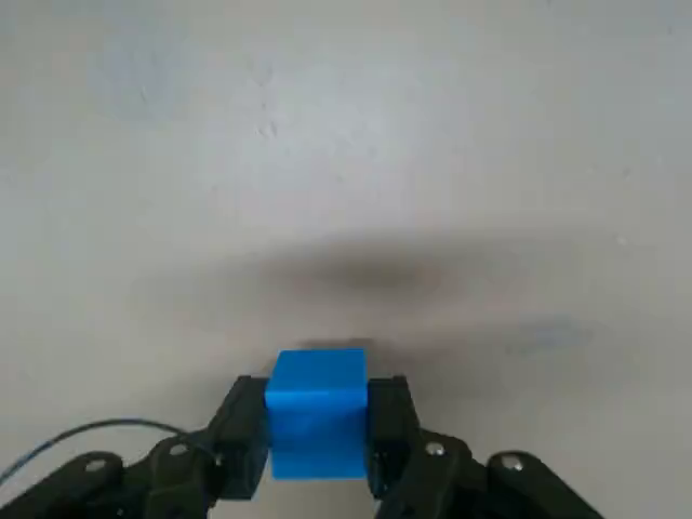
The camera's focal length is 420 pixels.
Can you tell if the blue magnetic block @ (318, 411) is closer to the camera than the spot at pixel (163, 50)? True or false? True.
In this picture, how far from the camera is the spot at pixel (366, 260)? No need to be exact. ~0.19m.
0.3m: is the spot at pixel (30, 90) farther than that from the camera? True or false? False.
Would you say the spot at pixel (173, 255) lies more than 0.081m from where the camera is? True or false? True.
